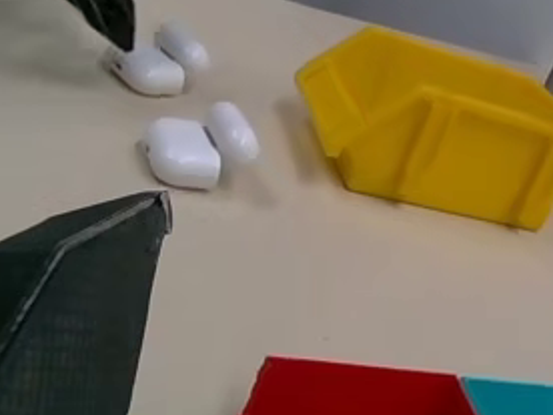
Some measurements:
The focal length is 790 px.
From the camera's viewpoint, the closer of the spot at <551, 389> and the spot at <95, 255> is the spot at <95, 255>.
From the camera's viewpoint, the closer of the spot at <253, 105> and the spot at <113, 395> is the spot at <113, 395>.
From the camera's viewpoint, the closer of the spot at <109, 111> and the spot at <21, 291> is the spot at <21, 291>.
